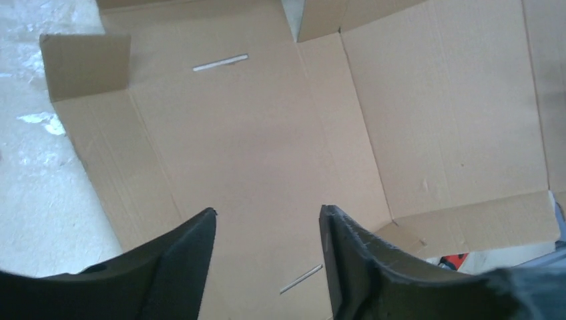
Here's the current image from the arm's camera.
[request] Estimate how far pixel (366,292) lies from pixel (351,269) in the physical scene. I need it in centimetres.
[reply] 1.7 cm
[request] what is distance between pixel (155,265) and pixel (305,273)
I need it in centimetres.
[reply] 28.6 cm
[request] What's the depth to pixel (433,136)? I need it in centimetres.
[reply] 34.6 cm
[request] Estimate depth: pixel (318,185). I need it in centimetres.
[reply] 34.3 cm
[request] From this vantage point, how far off is pixel (211,140)? I need it in centimetres.
[reply] 28.8 cm
